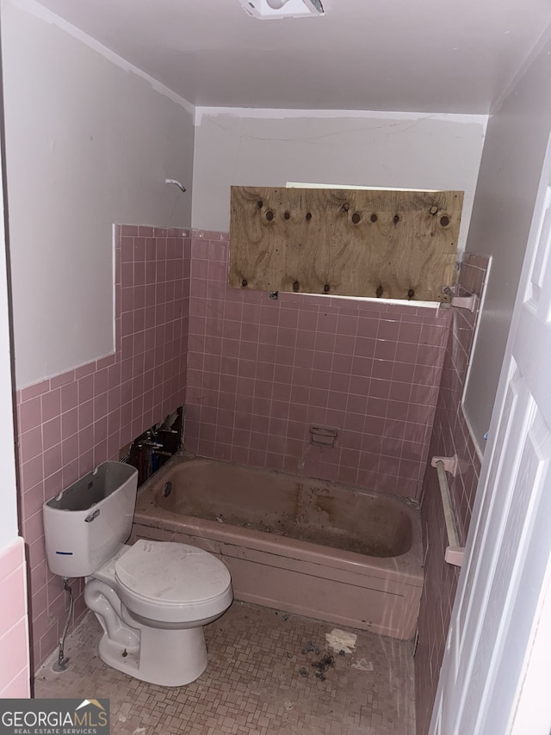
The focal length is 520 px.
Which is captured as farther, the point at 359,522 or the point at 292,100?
the point at 359,522

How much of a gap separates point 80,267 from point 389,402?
1.79 metres

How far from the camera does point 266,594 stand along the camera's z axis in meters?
2.59

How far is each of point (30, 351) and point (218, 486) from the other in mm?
1716

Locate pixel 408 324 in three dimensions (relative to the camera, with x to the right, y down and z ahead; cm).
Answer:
(73, -23, 284)

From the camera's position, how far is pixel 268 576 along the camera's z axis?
256cm

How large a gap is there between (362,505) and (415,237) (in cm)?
155

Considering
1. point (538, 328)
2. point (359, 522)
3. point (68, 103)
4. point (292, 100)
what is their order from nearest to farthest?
point (538, 328)
point (68, 103)
point (292, 100)
point (359, 522)

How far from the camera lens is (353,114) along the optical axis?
269 centimetres

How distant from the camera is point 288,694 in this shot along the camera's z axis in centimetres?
212

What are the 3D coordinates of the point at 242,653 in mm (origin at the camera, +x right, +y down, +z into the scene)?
(-149, 1290, 2322)

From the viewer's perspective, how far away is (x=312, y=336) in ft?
9.79

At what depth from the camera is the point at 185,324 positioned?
3.11m

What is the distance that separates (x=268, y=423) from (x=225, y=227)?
46.9 inches

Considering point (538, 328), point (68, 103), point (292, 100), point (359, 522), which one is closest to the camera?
point (538, 328)

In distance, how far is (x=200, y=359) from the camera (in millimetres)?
3189

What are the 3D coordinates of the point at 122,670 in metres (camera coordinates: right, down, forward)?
(-0.64, 1.27, 2.16)

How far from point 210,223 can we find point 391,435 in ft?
5.31

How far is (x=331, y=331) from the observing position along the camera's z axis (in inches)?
116

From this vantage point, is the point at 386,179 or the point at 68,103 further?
the point at 386,179

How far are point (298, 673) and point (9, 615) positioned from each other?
161 cm

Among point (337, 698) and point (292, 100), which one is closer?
point (337, 698)

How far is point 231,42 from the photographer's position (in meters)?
1.84
